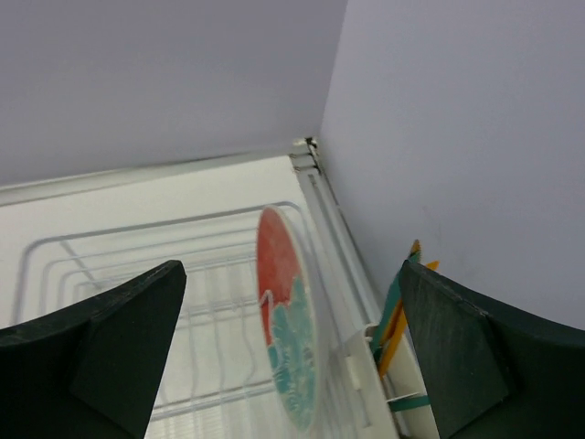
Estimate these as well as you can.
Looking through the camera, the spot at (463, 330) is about 9.2 centimetres away.
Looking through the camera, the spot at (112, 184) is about 56.5 centimetres away.
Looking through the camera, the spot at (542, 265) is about 25.7 centimetres away.
